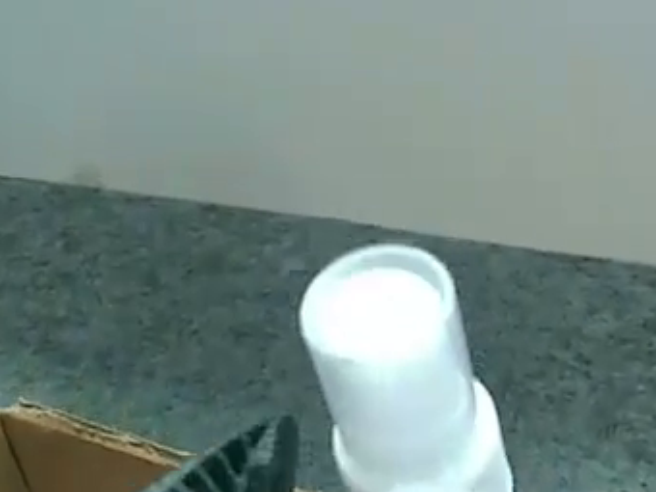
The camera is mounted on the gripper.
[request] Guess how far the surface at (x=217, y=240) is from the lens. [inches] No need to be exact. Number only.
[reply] 13
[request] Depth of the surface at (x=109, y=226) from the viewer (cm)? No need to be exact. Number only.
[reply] 35
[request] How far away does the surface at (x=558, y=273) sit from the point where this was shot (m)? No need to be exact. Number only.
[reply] 0.33
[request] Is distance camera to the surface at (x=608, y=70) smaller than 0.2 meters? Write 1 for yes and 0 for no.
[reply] 0
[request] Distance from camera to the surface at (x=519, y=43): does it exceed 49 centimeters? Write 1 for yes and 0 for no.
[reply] 0
